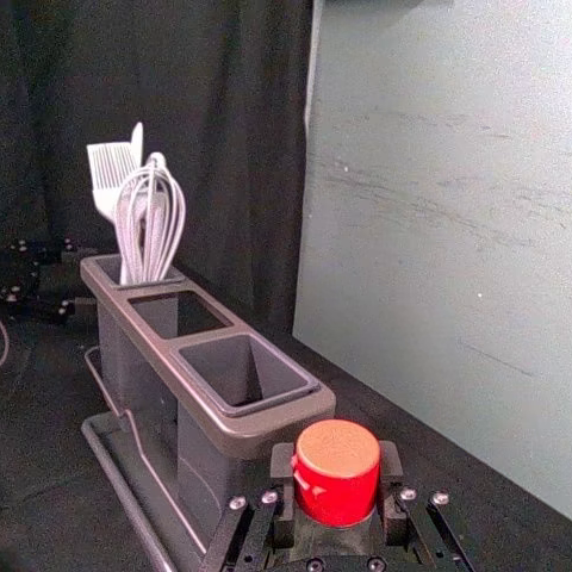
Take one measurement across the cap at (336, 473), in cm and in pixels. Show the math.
True size ≈ 3.1 cm
Edge pixels: (336, 420), (336, 527)
Size in pixels = 527 − 420 = 107 px
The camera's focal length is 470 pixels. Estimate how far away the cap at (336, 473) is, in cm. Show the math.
Depth = focal length × true size / size in pixels = 470 × 3.1 / 107 = 13.6 cm
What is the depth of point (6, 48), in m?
0.695
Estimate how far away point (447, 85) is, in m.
0.709
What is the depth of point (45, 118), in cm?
76.3
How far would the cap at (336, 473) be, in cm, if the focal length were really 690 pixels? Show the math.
Depth = focal length × true size / size in pixels = 690 × 3.1 / 107 = 20.0 cm
